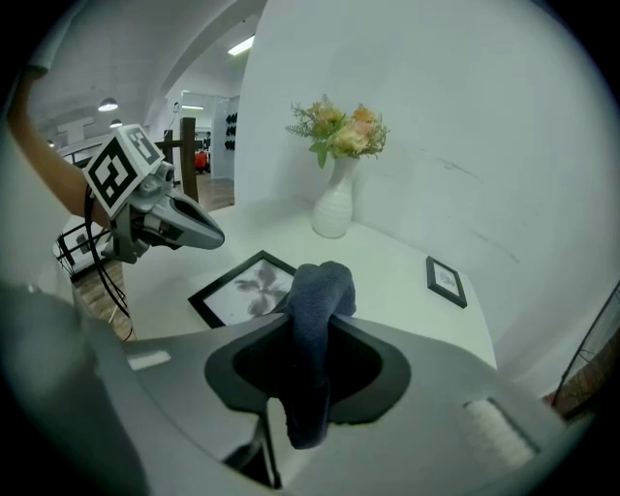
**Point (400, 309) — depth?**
That's 224 millimeters.

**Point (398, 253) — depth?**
That's 384 millimeters.

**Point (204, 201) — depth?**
That's 2260 millimeters.

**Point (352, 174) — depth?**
That's 310 millimeters.

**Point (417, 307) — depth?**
That's 230 millimeters.

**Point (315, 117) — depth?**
That's 238 millimeters.

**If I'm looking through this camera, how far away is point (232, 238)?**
That's 303 millimeters.

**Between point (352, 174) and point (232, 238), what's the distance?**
Around 307 millimeters.

